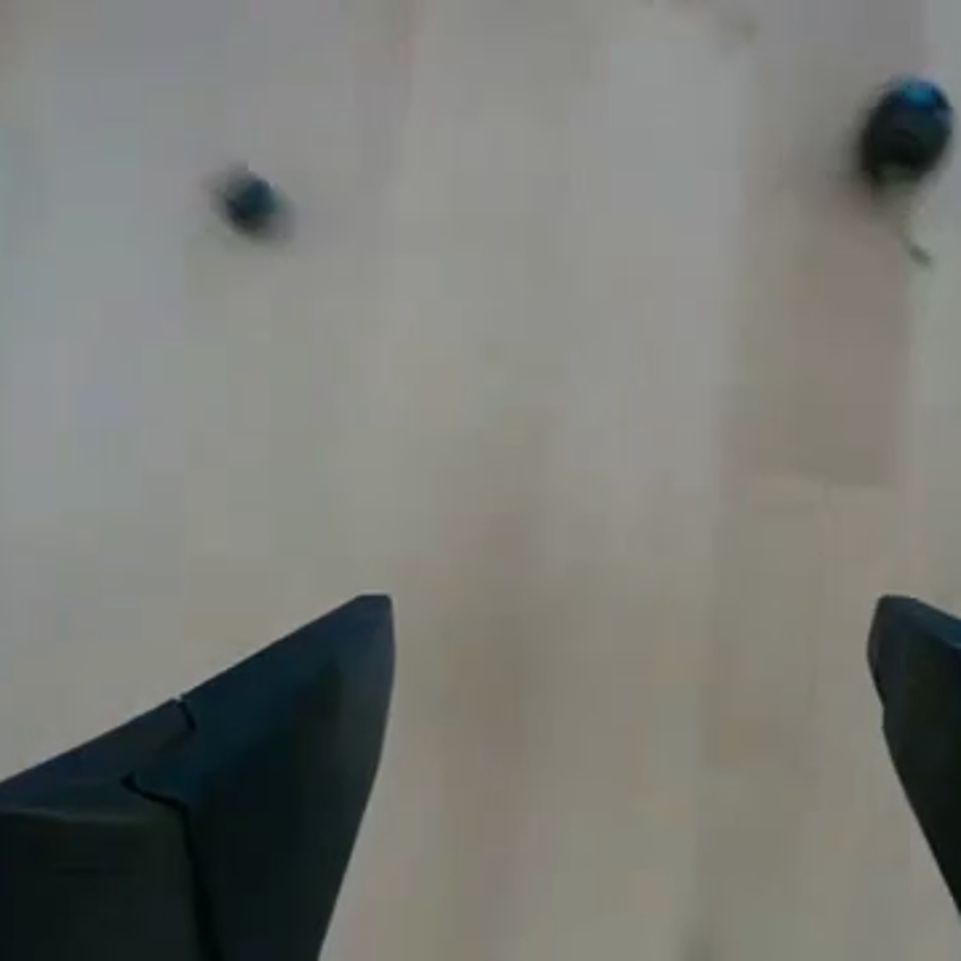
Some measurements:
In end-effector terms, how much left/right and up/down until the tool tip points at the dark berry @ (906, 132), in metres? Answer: 0.083 m to the right; 0.066 m up
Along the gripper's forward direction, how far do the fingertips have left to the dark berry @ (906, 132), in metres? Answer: 0.139 m
